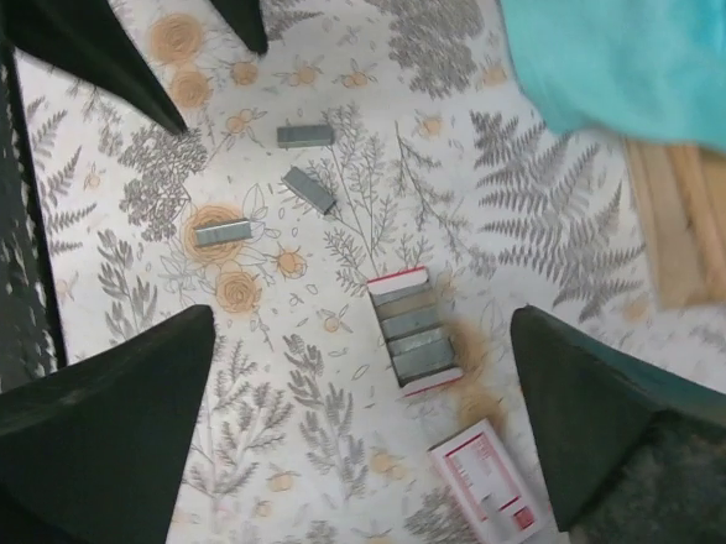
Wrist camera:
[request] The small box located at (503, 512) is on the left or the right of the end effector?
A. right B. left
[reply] A.
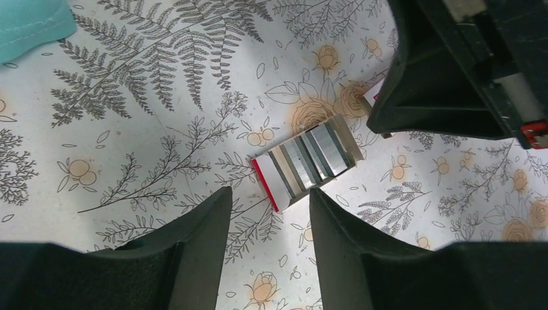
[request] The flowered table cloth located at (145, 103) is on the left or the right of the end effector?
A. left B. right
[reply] A.
